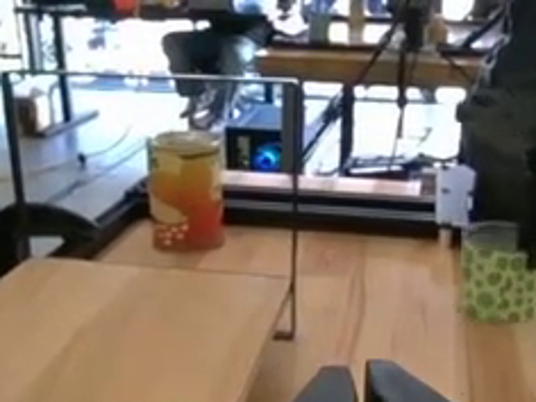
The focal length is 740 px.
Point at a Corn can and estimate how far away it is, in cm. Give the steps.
Pixel: (185, 153)
Edge pixels: (184, 132), (187, 248)
Size in pixels = sqrt((187 - 184)^2 + (248 - 132)^2) = 116 px
Real size ≈ 10.2 cm
Depth = focal length * real size / size in pixels = 740 * 10.2 / 116 = 65.1 cm
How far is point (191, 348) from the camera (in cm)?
41.9
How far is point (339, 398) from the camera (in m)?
0.091
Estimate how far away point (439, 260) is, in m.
0.655
